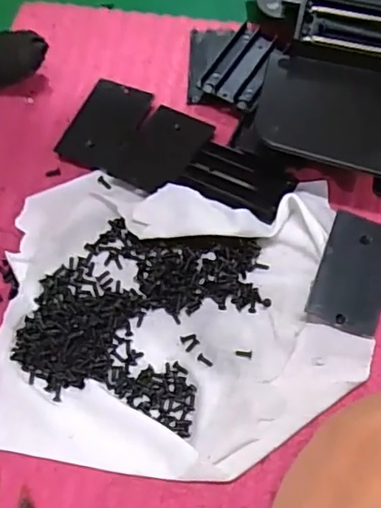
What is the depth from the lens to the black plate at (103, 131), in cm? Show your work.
Edges: (126, 86), (80, 167)
Physical span across the line of sight ≈ 5.2 cm
Span in pixels = √((126 − 80)² + (167 − 86)²) = 93 px
Focal length ≈ 560 px
Distance = focal length × physical span ÷ span in pixels = 560 × 5.2 ÷ 93 = 31.3 cm
